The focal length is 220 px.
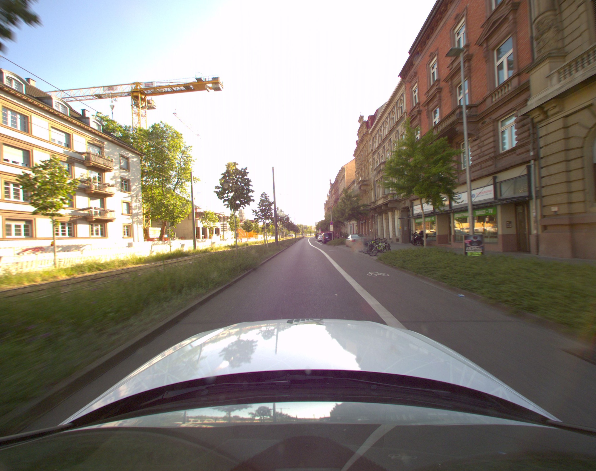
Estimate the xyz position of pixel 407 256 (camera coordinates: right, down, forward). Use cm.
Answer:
(464, 95, 984)

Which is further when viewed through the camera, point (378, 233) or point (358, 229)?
point (358, 229)

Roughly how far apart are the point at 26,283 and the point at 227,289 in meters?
9.95

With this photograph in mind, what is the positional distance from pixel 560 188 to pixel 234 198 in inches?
544

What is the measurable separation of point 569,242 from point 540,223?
1.27m

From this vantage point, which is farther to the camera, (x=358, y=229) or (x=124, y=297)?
(x=358, y=229)

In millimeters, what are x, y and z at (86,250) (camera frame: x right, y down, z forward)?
(-16182, 1182, 16698)

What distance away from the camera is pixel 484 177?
12886 mm

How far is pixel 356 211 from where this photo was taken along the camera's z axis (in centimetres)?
3081

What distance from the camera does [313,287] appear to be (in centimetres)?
656

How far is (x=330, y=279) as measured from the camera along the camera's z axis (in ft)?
25.6

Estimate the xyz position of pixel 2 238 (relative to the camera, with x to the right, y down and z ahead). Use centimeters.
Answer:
(-2484, 32, 1850)

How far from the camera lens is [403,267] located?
29.9ft

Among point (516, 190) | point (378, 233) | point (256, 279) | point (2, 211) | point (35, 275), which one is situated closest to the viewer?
point (256, 279)

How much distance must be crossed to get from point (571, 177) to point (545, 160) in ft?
3.85

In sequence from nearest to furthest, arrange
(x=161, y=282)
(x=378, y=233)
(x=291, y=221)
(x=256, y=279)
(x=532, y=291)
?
(x=532, y=291)
(x=161, y=282)
(x=256, y=279)
(x=378, y=233)
(x=291, y=221)

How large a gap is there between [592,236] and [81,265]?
23627 millimetres

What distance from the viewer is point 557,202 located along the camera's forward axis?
29.8 ft

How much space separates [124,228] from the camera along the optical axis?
31.0 m

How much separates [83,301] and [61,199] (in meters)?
12.0

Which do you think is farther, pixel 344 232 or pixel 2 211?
pixel 344 232

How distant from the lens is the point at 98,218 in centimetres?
2615

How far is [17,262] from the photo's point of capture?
10989mm
